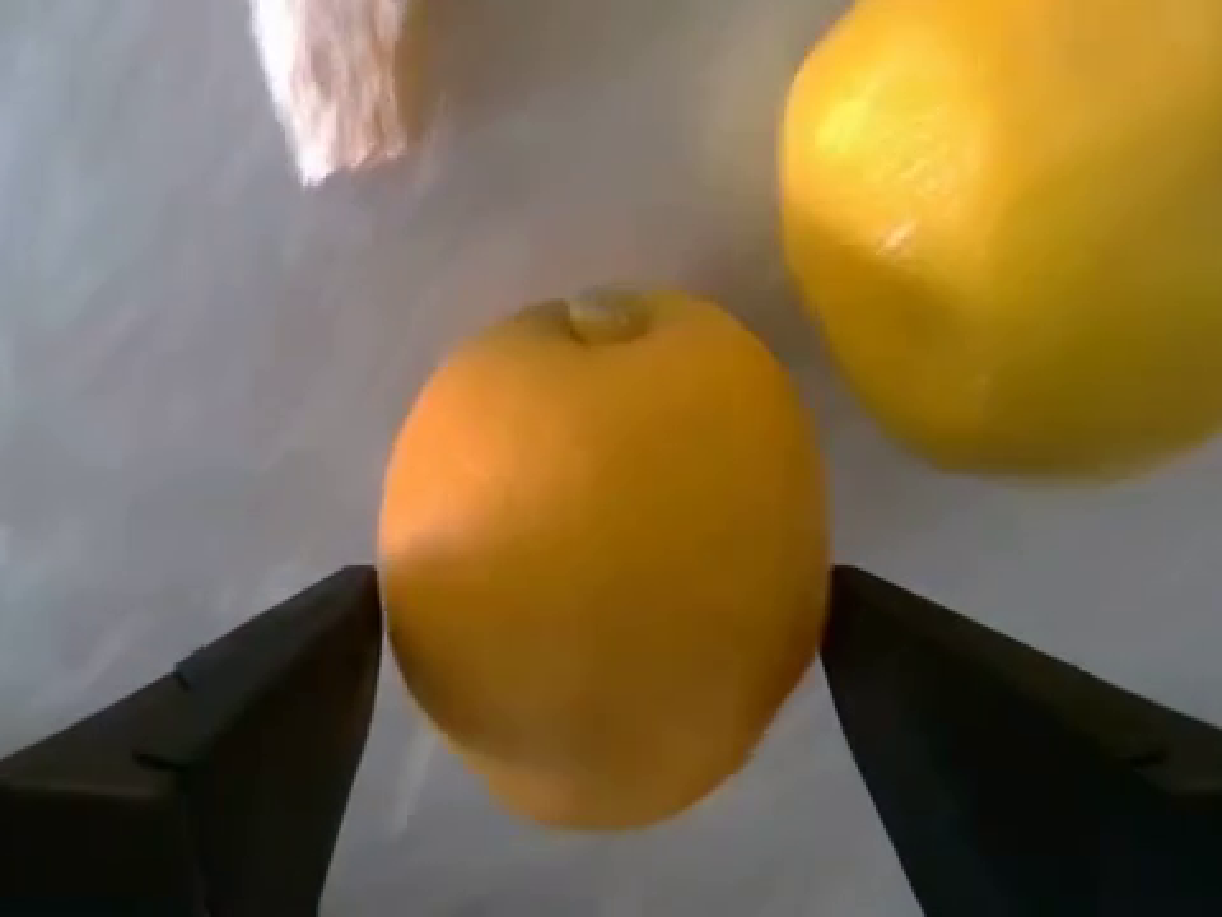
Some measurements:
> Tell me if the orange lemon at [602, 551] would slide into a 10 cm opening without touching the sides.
yes
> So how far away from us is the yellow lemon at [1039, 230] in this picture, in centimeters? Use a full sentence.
From where the picture was taken, the yellow lemon at [1039, 230] is about 7.3 cm away.
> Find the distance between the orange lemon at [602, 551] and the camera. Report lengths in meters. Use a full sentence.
The distance between the lens and the orange lemon at [602, 551] is 0.084 m.
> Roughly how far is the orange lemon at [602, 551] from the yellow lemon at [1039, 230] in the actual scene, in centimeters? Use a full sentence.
From the orange lemon at [602, 551] to the yellow lemon at [1039, 230] it is 5.0 cm.
